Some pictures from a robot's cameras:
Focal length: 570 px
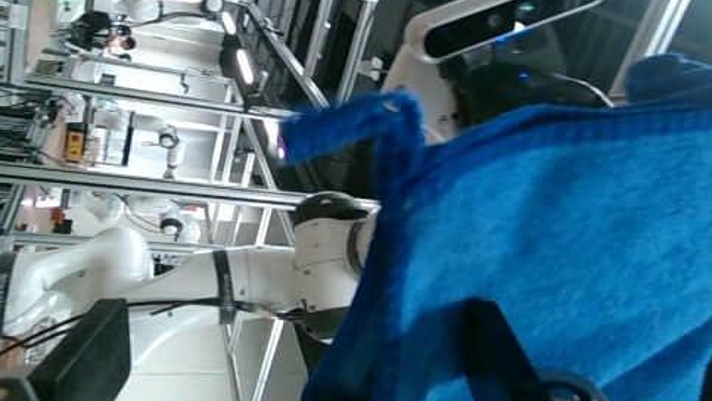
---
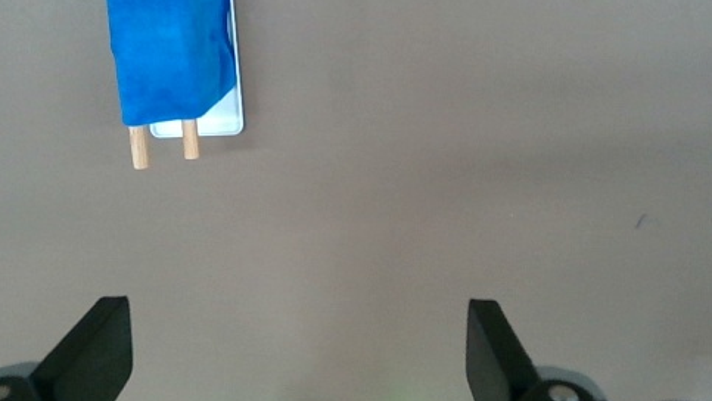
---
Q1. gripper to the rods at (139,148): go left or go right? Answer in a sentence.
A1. The rods at (139,148) lies to the gripper's left.

